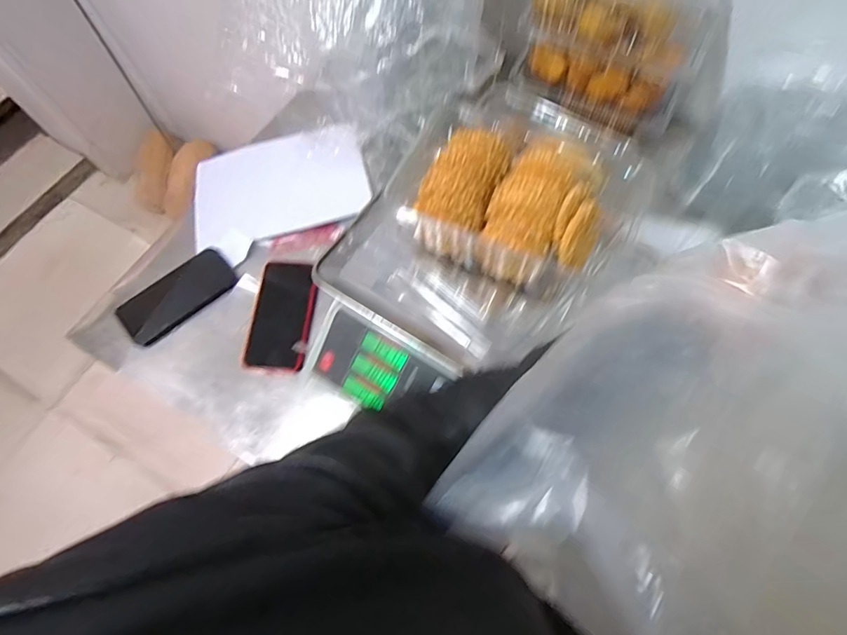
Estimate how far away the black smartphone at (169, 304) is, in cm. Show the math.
Edges: (126, 332), (227, 260)
Real size across the view ≈ 17.6 cm
Size in pixels = √((227 - 126)² + (332 - 260)²) = 124 px
Focal length ≈ 440 px
Depth = focal length × real size / size in pixels = 440 × 17.6 / 124 = 62.5 cm
